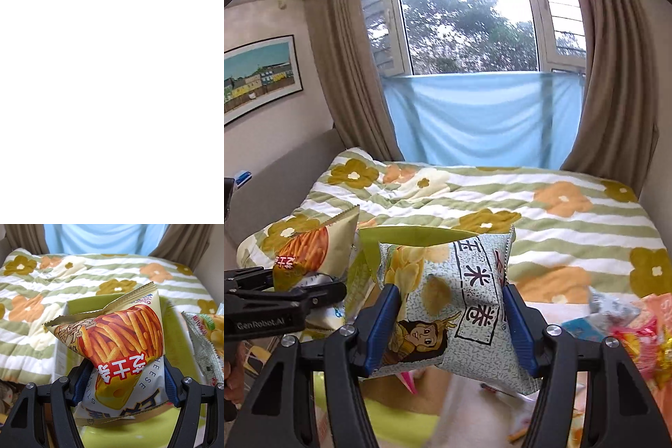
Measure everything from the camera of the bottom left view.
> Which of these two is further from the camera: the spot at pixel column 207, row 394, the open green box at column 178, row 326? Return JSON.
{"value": "open green box at column 178, row 326"}
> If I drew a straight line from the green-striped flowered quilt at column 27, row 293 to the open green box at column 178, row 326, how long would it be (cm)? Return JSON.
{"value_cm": 84.2}
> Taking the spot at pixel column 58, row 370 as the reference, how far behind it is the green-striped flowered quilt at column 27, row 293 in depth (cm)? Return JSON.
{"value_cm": 43.4}
